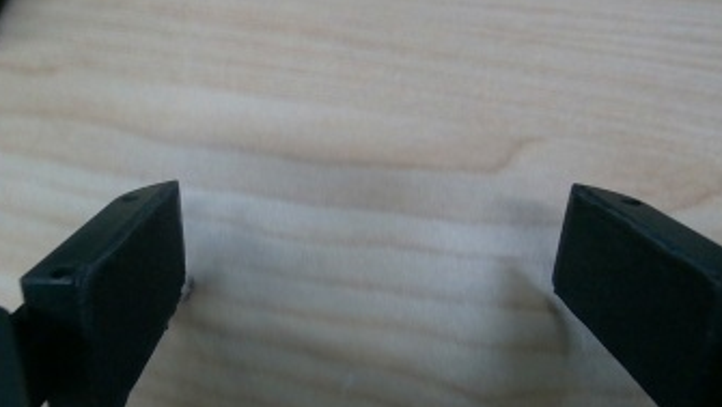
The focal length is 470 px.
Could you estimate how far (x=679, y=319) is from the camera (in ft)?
0.227

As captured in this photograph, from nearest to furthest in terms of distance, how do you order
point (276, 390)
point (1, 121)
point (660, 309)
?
1. point (660, 309)
2. point (276, 390)
3. point (1, 121)

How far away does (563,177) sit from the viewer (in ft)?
0.408

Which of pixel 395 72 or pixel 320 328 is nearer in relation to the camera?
pixel 320 328

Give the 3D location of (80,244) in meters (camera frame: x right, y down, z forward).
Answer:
(-0.041, 0.006, 0.065)

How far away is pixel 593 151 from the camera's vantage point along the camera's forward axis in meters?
0.129

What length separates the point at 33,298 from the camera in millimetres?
58

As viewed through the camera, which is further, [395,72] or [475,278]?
[395,72]

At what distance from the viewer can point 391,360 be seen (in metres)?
0.100

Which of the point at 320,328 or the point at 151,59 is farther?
the point at 151,59

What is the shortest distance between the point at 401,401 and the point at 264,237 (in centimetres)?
4.6

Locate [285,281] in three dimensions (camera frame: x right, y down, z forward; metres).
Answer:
(-0.017, 0.017, 0.105)

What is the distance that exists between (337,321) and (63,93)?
99 mm

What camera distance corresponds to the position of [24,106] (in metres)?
0.121

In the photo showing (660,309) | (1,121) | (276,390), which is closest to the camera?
(660,309)

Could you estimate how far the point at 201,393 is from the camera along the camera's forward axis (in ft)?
0.306

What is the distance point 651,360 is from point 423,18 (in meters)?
0.113

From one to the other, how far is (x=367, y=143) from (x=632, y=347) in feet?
0.240

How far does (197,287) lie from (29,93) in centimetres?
7.8

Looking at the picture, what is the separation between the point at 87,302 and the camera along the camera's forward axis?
0.194 feet

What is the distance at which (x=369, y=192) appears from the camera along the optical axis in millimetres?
118

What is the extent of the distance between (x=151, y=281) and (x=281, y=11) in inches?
3.99

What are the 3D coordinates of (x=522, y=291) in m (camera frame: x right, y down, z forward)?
(0.036, 0.020, 0.109)
